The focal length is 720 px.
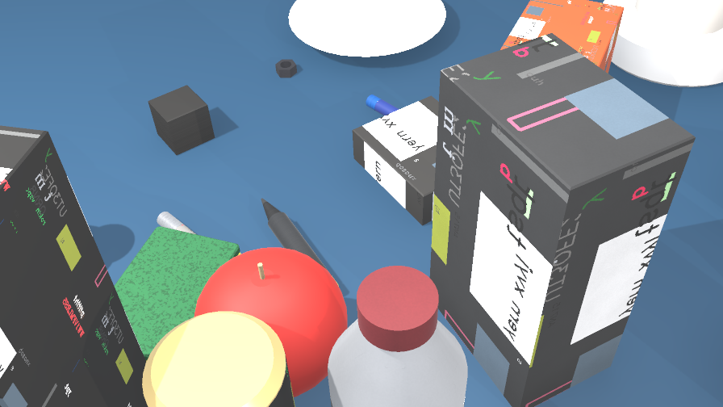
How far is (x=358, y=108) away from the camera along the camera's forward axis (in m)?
0.59

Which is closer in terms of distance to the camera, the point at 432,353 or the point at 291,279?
the point at 432,353

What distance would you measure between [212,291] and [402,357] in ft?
0.46

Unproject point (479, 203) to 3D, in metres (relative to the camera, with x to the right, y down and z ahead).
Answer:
(0.057, 0.000, 0.347)

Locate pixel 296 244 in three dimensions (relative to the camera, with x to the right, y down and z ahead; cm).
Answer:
(-4.2, 2.6, 47.0)

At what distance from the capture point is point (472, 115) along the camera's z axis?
32.3 centimetres

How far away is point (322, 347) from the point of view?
1.206 ft

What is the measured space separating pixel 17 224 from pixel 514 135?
0.628ft

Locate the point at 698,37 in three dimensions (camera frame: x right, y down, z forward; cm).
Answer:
(27.5, -13.5, 59.1)

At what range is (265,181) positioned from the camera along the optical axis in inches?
21.08

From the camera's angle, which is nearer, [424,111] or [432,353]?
[432,353]

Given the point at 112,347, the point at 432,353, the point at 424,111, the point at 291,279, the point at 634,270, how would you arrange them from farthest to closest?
1. the point at 424,111
2. the point at 291,279
3. the point at 634,270
4. the point at 112,347
5. the point at 432,353

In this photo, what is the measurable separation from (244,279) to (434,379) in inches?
5.21

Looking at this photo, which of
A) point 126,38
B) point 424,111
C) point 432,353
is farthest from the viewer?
point 126,38

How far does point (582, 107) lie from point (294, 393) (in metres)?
0.20

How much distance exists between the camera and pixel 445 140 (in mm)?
357

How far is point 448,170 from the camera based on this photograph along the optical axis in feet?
1.20

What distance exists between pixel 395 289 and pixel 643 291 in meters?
0.25

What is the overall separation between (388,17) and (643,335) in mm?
392

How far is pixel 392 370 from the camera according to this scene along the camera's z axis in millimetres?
268

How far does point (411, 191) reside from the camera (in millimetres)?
489

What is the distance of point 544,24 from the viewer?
0.54 m

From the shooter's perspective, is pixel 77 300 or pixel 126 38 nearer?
pixel 77 300
